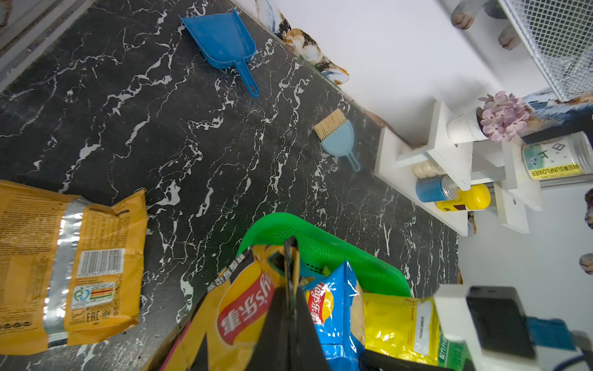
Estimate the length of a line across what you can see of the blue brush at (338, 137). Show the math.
Real span ≈ 15.3 cm
Edges: (324, 118), (360, 166)
Span in pixels = √((360 − 324)² + (166 − 118)²) = 60 px
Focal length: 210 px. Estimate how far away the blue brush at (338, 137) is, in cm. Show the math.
Depth = focal length × real span ÷ span in pixels = 210 × 15.3 ÷ 60 = 53.5 cm
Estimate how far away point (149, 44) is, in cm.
36.5
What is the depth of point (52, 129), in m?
0.286
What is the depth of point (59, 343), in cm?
24.4
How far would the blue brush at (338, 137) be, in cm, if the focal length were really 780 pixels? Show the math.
Depth = focal length × real span ÷ span in pixels = 780 × 15.3 ÷ 60 = 198.9 cm
